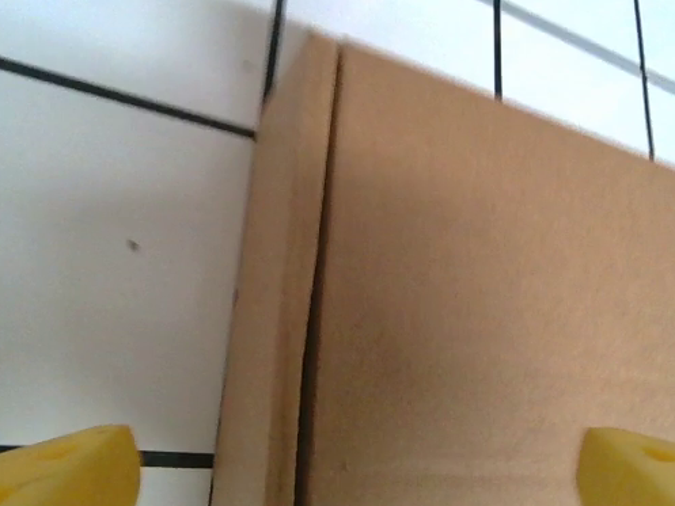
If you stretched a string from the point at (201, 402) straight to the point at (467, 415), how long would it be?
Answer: About 7.3 cm apart.
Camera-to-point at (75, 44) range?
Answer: Around 15.8 cm.
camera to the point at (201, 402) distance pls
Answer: 15.0 cm or so.
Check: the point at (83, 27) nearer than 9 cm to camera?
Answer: no
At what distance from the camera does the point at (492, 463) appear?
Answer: About 12.8 cm.
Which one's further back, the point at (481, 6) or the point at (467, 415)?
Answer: The point at (481, 6) is more distant.
